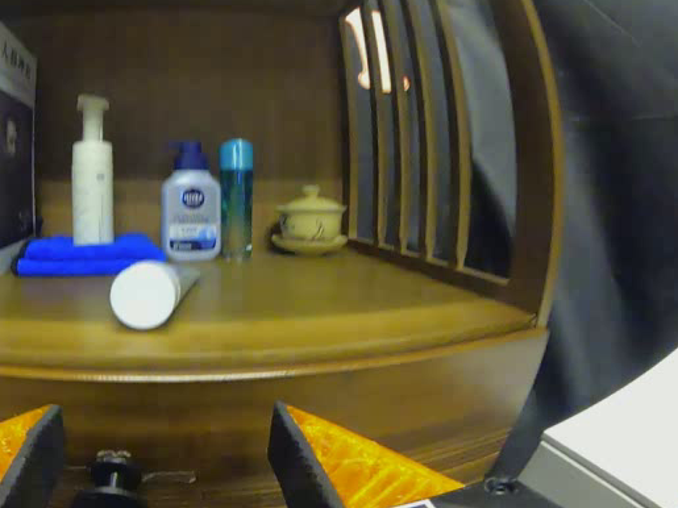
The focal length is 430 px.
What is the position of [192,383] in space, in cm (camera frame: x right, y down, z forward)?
(-6.4, 7.0, 18.3)

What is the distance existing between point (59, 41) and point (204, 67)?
0.20 meters

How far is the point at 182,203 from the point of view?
0.40m

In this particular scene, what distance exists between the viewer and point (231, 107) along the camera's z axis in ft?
1.65

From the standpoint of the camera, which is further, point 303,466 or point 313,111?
point 313,111

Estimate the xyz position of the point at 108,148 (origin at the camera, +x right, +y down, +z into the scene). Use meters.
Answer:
(-0.223, -0.124, 0.372)

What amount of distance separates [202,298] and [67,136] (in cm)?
32.2

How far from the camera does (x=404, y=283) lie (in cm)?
37.4

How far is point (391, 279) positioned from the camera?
38.7 centimetres

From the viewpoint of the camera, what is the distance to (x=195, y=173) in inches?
15.80

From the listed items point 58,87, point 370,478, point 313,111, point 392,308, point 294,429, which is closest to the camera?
point 370,478

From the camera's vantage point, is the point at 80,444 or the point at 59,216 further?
the point at 59,216

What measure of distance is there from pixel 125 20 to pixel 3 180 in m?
0.31

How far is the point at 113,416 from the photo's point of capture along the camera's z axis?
171 mm

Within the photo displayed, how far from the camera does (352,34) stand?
51.9 centimetres

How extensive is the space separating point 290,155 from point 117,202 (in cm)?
22.9

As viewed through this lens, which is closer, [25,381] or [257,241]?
[25,381]

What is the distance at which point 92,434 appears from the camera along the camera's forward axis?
0.17m

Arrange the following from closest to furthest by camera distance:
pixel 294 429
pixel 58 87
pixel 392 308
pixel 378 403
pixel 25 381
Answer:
pixel 294 429
pixel 25 381
pixel 378 403
pixel 392 308
pixel 58 87

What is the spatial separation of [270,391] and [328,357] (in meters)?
0.04

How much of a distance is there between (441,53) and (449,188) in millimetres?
145

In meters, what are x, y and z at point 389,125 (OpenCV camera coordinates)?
(0.066, -0.166, 0.483)

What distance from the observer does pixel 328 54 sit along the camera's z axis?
0.55 m
